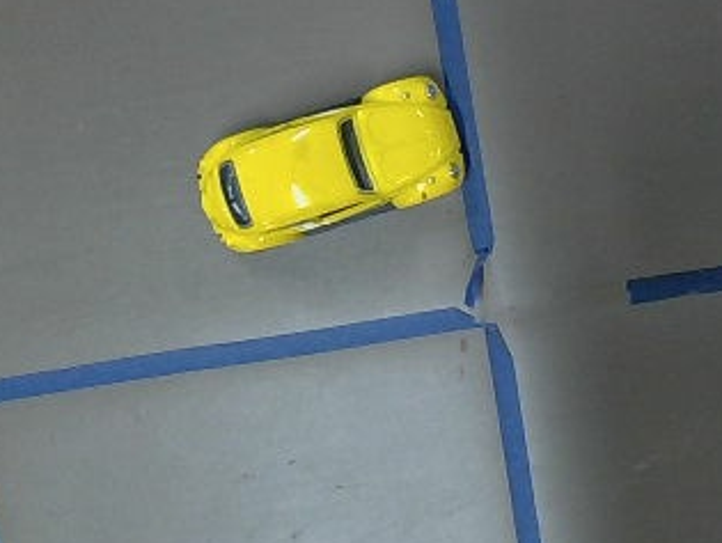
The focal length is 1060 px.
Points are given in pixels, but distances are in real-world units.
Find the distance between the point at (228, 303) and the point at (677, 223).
0.192 m
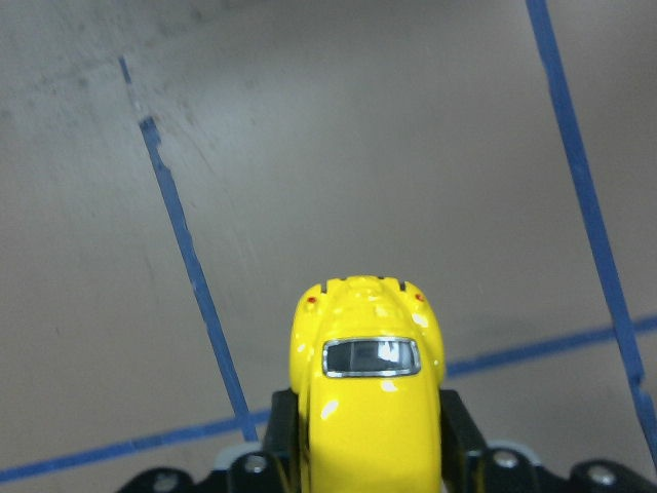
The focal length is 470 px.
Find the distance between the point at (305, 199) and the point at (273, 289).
0.060 m
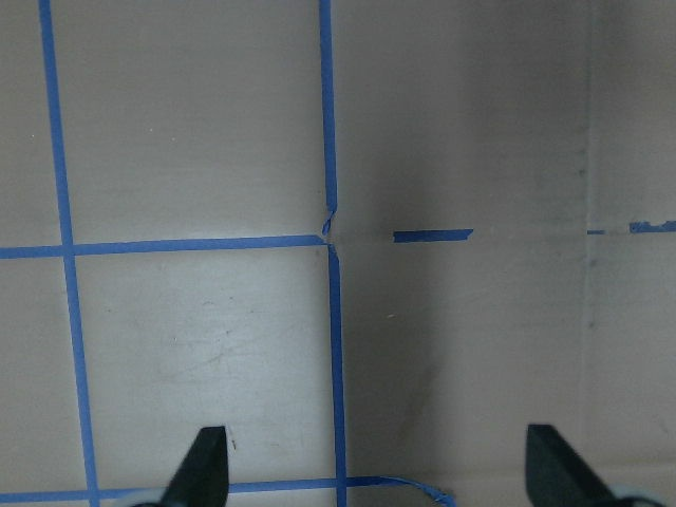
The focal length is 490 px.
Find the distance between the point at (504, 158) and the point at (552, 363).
0.204 m
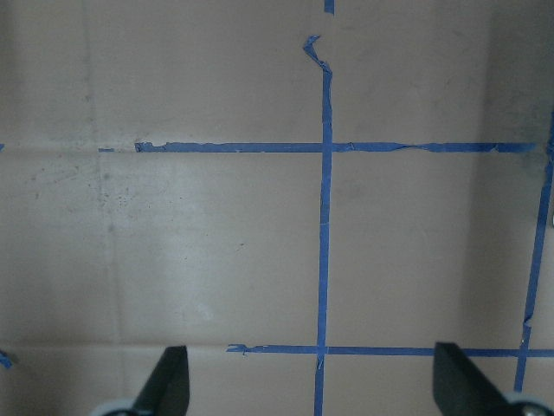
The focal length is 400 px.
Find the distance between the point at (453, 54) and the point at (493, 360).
0.356 m
